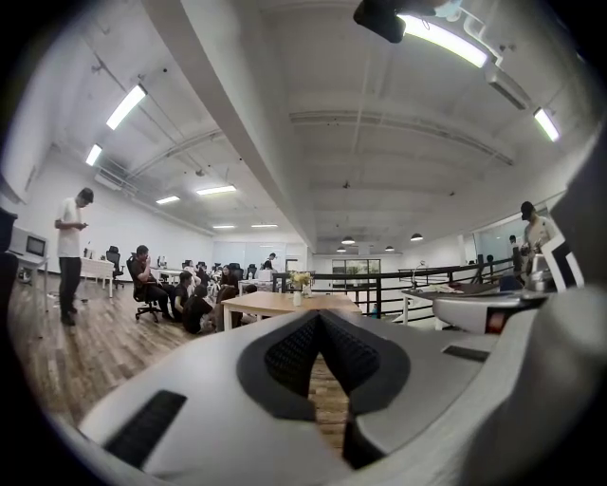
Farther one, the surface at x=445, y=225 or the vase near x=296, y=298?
the surface at x=445, y=225
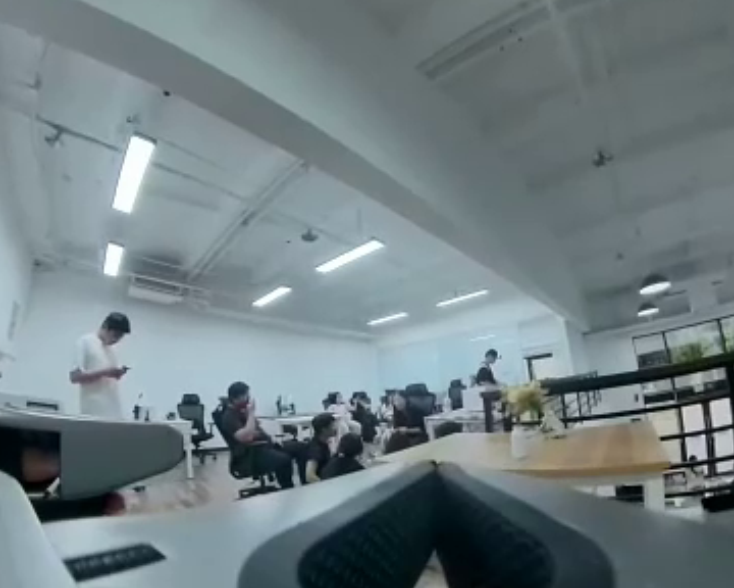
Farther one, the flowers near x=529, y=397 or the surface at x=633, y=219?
the surface at x=633, y=219
